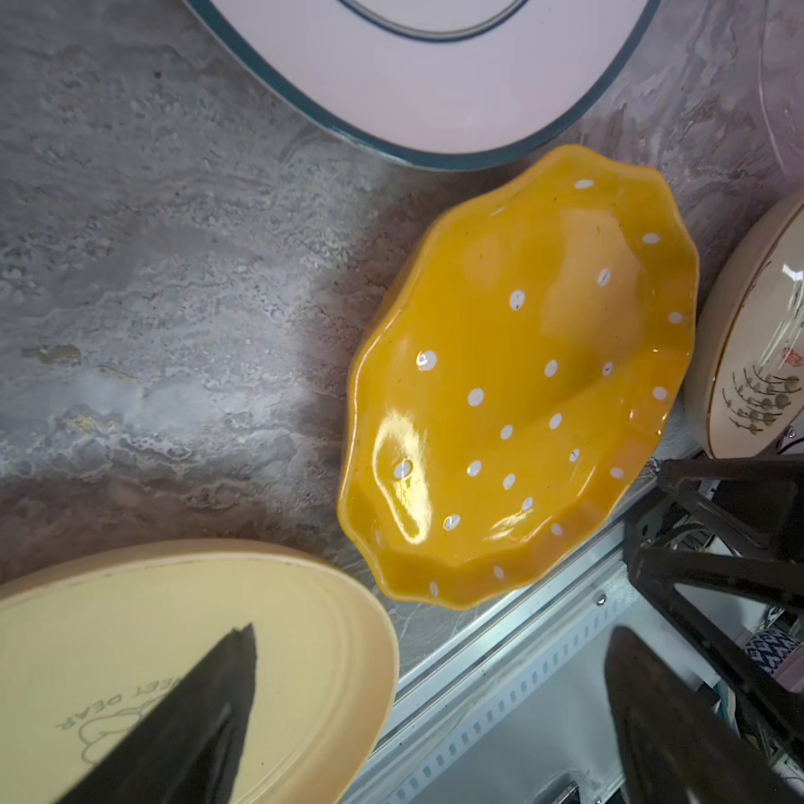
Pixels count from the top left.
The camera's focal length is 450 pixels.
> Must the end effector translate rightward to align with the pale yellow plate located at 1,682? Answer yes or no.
no
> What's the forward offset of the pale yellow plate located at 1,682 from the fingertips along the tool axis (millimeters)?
30 millimeters
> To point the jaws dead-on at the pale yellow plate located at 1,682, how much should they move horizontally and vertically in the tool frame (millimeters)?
left 136 millimeters, down 53 millimeters
